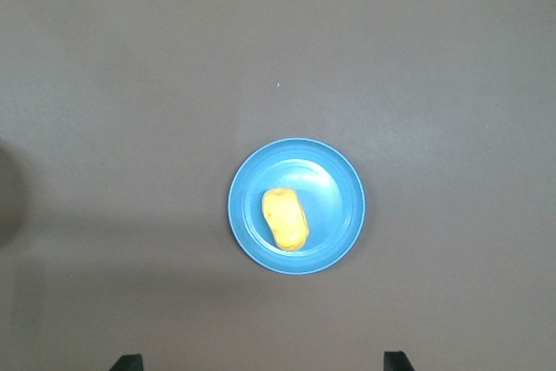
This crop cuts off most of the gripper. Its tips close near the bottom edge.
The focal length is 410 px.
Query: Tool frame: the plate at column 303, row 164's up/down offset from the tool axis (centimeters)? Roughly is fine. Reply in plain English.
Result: Estimate: 8 cm up.
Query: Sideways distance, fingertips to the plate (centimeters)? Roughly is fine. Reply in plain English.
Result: 3 cm right, more or less.
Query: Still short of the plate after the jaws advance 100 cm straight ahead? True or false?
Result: False.
